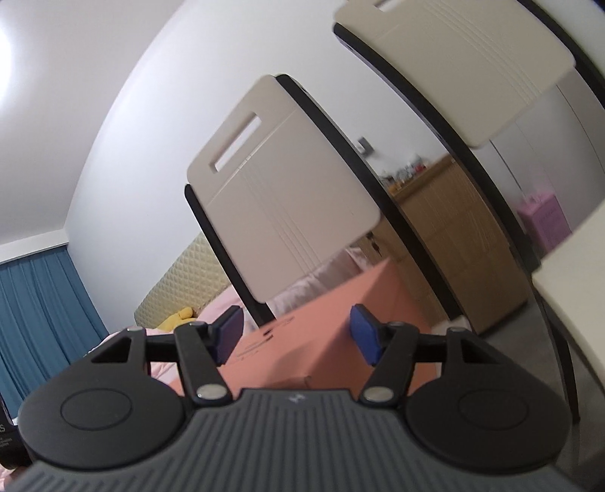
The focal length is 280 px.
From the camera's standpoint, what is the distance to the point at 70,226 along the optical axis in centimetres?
249.4

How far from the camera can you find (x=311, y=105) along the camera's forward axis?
415 millimetres

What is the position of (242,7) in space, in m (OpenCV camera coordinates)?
(-0.315, -1.443, 1.250)

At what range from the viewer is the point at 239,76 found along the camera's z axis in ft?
4.438

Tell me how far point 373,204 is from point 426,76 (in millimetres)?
211

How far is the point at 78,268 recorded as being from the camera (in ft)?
8.437

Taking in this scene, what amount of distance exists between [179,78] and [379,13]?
165.0cm

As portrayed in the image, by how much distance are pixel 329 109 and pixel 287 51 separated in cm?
41.9

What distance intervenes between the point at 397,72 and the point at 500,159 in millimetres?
987

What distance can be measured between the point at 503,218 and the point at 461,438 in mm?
368

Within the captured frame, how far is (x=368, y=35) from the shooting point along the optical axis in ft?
1.146

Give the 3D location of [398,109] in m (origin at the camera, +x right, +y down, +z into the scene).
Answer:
(0.457, -0.595, 1.092)

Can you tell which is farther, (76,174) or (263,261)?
(76,174)

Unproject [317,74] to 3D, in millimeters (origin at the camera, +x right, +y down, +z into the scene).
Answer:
(110, -825, 1195)

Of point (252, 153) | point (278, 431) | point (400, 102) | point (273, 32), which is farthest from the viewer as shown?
point (273, 32)

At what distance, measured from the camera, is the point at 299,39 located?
118.3 centimetres

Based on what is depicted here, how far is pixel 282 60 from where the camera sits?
1.245 metres

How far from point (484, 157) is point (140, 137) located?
7.016ft

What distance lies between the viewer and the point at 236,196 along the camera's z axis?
52.3 cm

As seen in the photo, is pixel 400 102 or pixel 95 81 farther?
pixel 95 81

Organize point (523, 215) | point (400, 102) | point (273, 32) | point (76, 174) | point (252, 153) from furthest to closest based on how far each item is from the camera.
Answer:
point (76, 174)
point (273, 32)
point (400, 102)
point (523, 215)
point (252, 153)

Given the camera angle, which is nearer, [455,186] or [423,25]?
[423,25]

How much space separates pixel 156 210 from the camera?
1.770m
